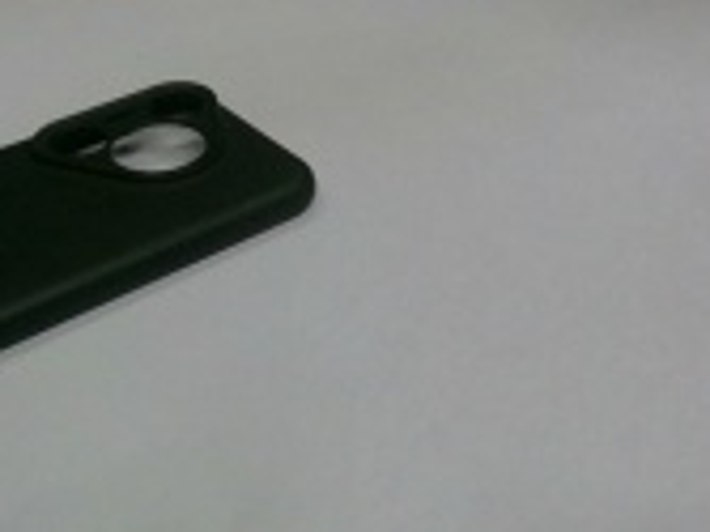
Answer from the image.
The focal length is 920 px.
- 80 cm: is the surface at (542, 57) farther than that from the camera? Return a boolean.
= false
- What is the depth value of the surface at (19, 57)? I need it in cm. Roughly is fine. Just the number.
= 34
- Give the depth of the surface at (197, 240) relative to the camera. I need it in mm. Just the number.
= 248
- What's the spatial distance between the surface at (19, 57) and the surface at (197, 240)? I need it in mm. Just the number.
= 143
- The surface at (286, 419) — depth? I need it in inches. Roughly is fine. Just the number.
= 8
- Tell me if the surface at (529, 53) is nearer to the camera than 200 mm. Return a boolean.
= false
